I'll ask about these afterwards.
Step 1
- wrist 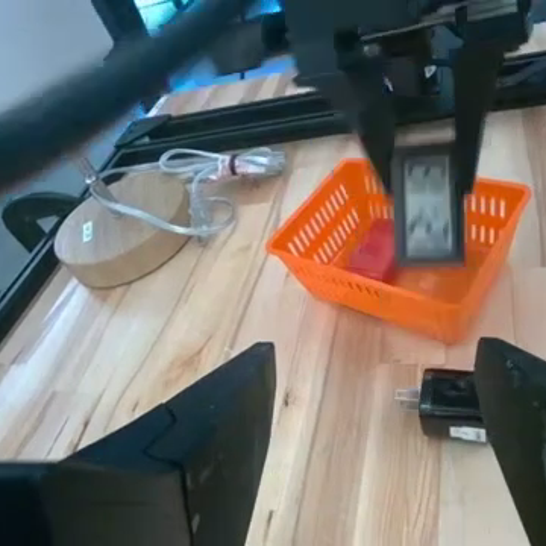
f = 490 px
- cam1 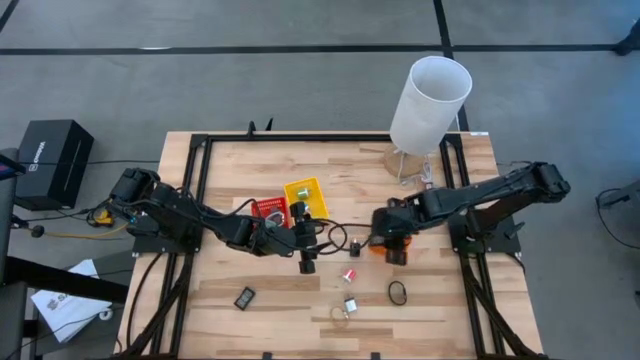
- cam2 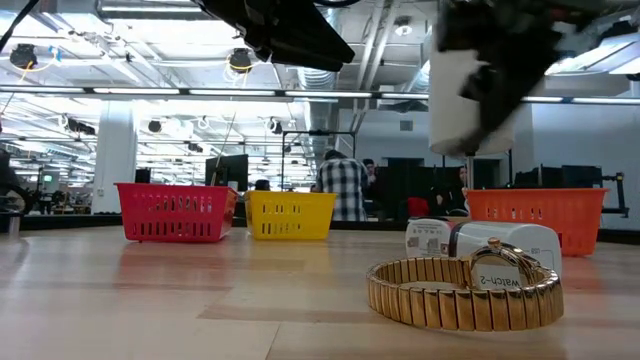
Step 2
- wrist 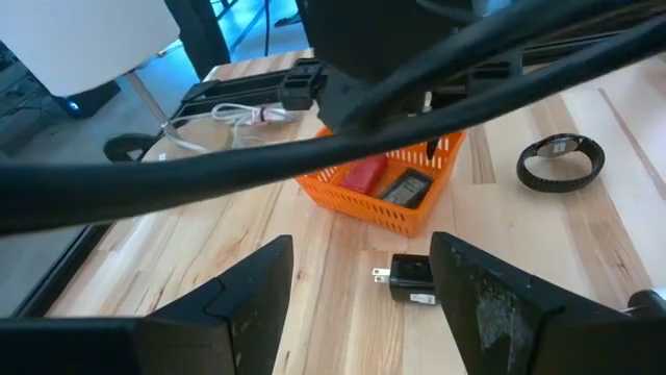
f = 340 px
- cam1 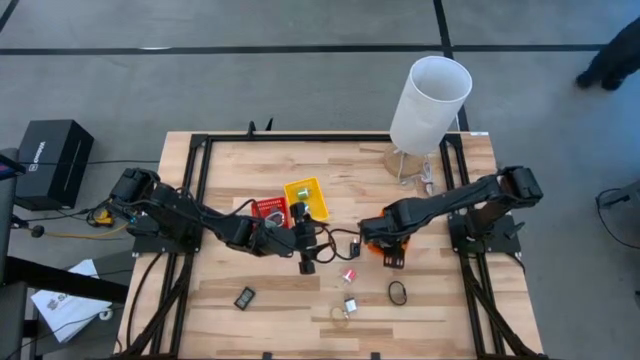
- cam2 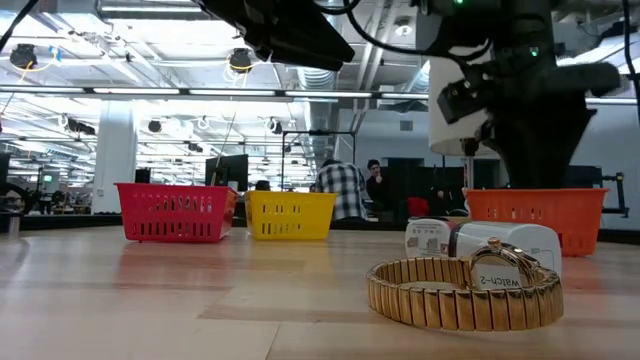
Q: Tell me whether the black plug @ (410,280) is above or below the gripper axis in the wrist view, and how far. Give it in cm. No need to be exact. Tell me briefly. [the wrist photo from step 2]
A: Jog 10 cm down.
